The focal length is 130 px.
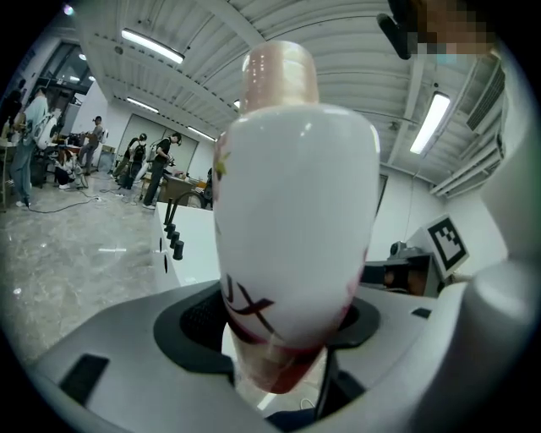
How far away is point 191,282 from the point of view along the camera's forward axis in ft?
1.48

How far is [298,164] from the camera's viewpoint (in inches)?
2.02

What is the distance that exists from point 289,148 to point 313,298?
72mm

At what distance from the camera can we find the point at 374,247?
2.53 meters

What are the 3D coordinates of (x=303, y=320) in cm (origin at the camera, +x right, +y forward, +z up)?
(1.9, 5.8, -5.7)

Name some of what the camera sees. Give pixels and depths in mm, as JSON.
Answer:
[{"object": "bottle", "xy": [295, 236], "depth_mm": 55}]

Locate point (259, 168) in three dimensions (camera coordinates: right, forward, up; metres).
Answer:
(-0.005, 0.054, 0.021)

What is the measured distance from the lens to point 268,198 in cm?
5.5

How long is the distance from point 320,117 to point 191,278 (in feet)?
2.10

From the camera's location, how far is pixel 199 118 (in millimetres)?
3804

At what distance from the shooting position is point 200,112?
10.928 feet

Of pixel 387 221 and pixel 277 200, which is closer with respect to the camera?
pixel 277 200

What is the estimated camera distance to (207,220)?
1544mm

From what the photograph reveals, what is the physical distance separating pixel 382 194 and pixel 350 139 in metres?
3.78

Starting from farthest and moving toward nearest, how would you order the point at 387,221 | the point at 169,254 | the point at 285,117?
the point at 387,221
the point at 169,254
the point at 285,117

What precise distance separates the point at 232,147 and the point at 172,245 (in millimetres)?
753

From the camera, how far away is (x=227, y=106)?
2.72 m

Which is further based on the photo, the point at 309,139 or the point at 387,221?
the point at 387,221
